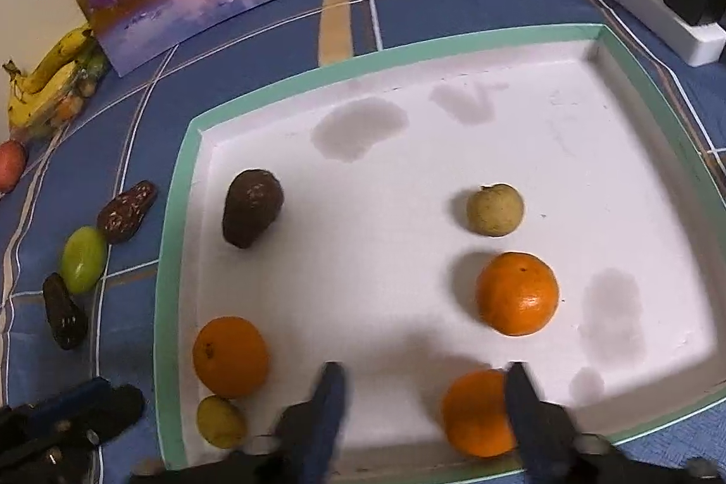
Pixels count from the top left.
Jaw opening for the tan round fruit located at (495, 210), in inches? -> ~1.1 in.
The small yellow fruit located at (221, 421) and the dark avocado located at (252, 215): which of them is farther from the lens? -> The dark avocado.
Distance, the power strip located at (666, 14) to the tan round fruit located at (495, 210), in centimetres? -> ~24.6 cm.
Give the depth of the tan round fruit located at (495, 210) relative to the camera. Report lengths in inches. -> ~6.7 in.
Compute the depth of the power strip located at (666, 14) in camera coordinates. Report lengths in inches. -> ~8.4 in.
